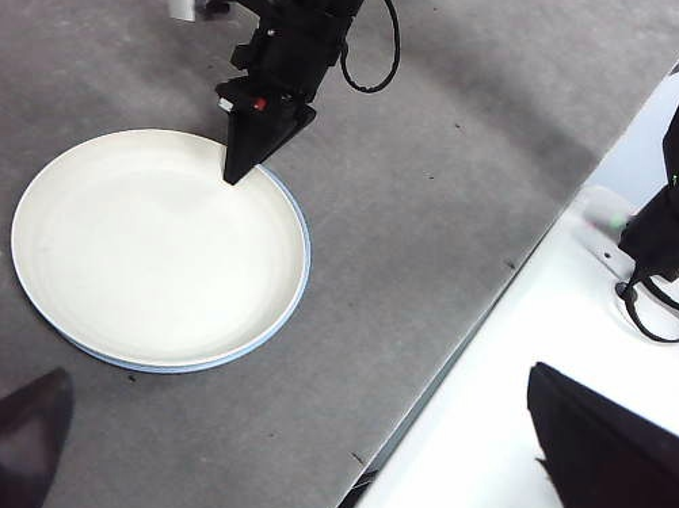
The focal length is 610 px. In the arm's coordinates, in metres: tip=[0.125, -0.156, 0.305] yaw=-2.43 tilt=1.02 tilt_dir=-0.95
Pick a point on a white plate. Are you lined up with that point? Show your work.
White plate: at (167, 268)
Going straight down, the gripper lands: below the image
Gap right in the image ≈ -0.062 m
Gap up in the image ≈ 0.208 m
Image right, in the arm's axes = (cos(yaw), sin(yaw)) = (cos(-2.43), sin(-2.43)) = (-0.757, -0.653)
Image up, in the arm's axes = (-sin(yaw), cos(yaw)) = (0.653, -0.757)
Move = gap right * image right + gap up * image up = -0.062 * (-0.757, -0.653) + 0.208 * (0.653, -0.757) = (0.183, -0.117) m
Goal = tip + move = (0.125, -0.156) + (0.183, -0.117) = (0.308, -0.273) m
Length of the move = sqrt(0.183^2 + (-0.117)^2) = 0.217 m
Lined up (within 0.02 m)? 0.217 >= 0.02, so no
